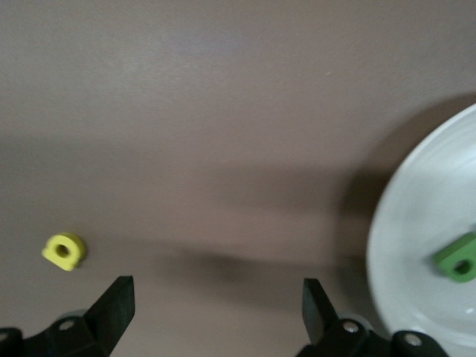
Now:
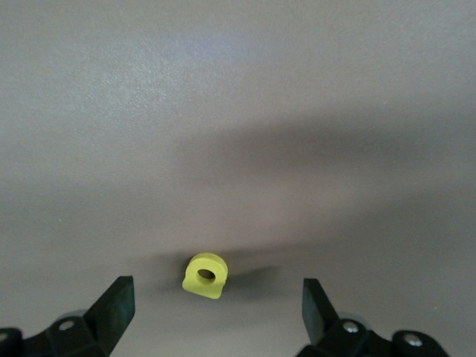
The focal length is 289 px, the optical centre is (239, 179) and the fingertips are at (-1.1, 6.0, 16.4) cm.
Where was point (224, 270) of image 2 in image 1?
[79, 249]
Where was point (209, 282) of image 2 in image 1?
[65, 256]
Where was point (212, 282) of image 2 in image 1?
[67, 256]
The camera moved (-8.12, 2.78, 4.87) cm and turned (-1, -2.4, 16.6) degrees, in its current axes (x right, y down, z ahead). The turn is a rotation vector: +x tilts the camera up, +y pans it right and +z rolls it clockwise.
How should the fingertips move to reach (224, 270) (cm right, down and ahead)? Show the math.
Same point in image 1: (79, 249)
Lens distortion: small
Without the rotation = (79, 249) rotated by (1, 2.4, -16.6) degrees = (120, 282)
Parallax in x = 120 − 224 = -104 px
Pixels from centre = 120 − 239 = -119 px
Depth = (focal length × move right − pixels from centre × move ahead) / parallax = (289 × (-8.12) − (-119) × 4.87) / (-104) = (-2346.68 − (-579.53)) / (-104) = -1767.15 / (-104) = 17.0 cm
Right of the camera = (x − centre x) × depth / focal length = (224 − 239) × 17.0 / 289 = -0.9 cm
Down from the camera = (y − centre y) × depth / focal length = (270 − 179) × 17.0 / 289 = 5.4 cm
From the fingertips = (right, down, depth) − fingertips = (-0.9, 5.4, 17.0) − (-1.1, 6.0, 16.4) = (0.2, -0.6, 0.6) cm
Between the fingers? maybe
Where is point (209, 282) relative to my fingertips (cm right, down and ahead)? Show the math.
Same point in image 1: (65, 256)
Lens distortion: small
Without the rotation = (65, 256) rotated by (1, 2.4, -16.6) degrees = (109, 292)
Parallax in x = 109 − 209 = -100 px
Pixels from centre = 109 − 239 = -130 px
Depth = (focal length × move right − pixels from centre × move ahead) / parallax = (289 × (-8.12) − (-130) × 4.87) / (-100) = (-2346.68 − (-633.1)) / (-100) = -1713.58 / (-100) = 17.1 cm
Right of the camera = (x − centre x) × depth / focal length = (209 − 239) × 17.1 / 289 = -1.8 cm
Down from the camera = (y − centre y) × depth / focal length = (282 − 179) × 17.1 / 289 = 6.1 cm
From the fingertips = (right, down, depth) − fingertips = (-1.8, 6.1, 17.1) − (-1.1, 6.0, 16.4) = (-0.7, 0.1, 0.7) cm
Between the fingers? maybe
